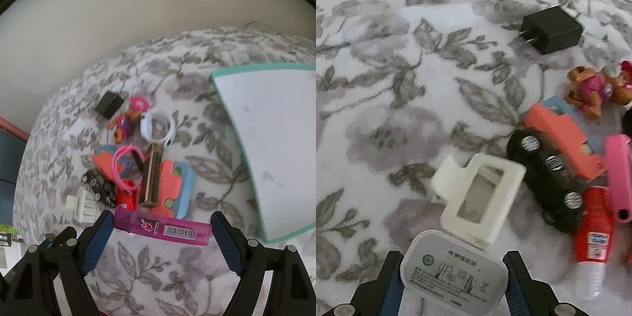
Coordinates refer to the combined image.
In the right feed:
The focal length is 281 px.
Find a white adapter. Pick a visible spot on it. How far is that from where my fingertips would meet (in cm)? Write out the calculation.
Where the fingertips would meet: at (450, 260), depth ~ 13.1 cm
White adapter: at (454, 280), depth ~ 10.3 cm
Ahead = object depth - fingertip depth = 10.3 - 13.1 = -2.8 cm
Right of the fingertips ~ 0.2 cm
Down from the fingertips ~ 0.1 cm
Straight-line distance = sqrt(ahead**2 + right**2 + down**2) = sqrt((-2.8)**2 + 0.2**2 + 0.1**2) = 2.8 cm
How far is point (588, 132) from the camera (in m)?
0.21
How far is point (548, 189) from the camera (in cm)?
16.6
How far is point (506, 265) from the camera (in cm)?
10.8
